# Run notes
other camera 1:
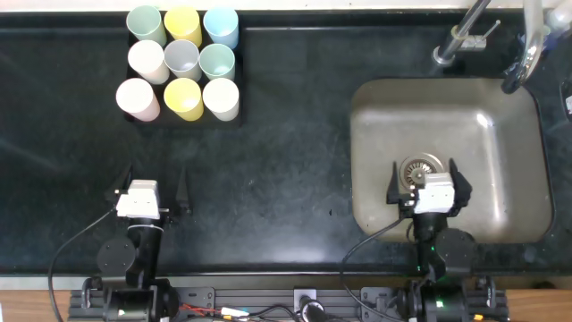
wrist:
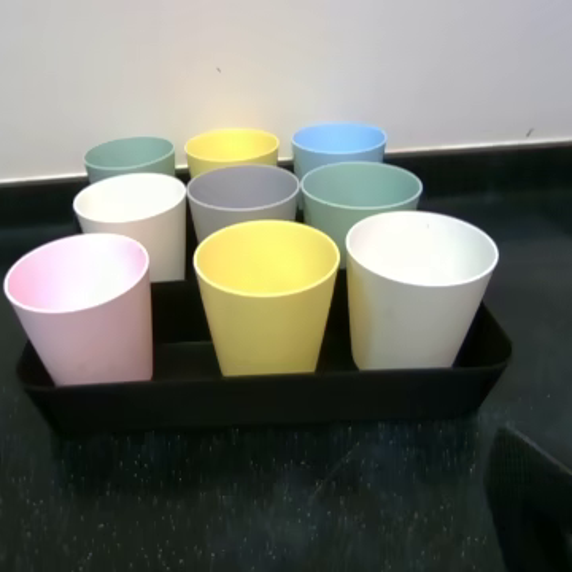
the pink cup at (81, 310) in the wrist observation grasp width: 7.1 cm
